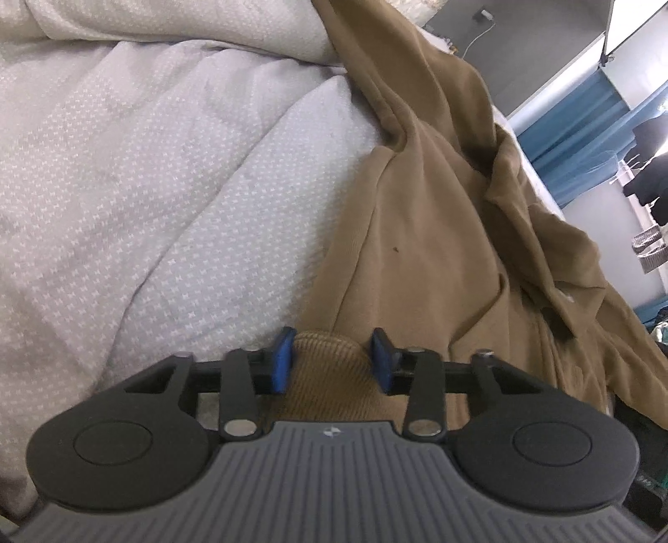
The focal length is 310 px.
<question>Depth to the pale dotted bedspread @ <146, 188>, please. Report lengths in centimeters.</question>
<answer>About 15.1cm.</answer>
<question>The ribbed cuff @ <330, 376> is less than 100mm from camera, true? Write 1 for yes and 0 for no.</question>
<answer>0</answer>
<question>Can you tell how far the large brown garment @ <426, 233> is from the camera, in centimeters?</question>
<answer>About 26.2cm.</answer>
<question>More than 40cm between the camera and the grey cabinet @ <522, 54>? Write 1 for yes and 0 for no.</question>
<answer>1</answer>
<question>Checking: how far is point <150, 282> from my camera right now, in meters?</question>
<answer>About 0.132m.</answer>
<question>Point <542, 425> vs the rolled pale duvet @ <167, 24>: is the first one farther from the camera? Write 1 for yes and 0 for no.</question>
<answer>0</answer>
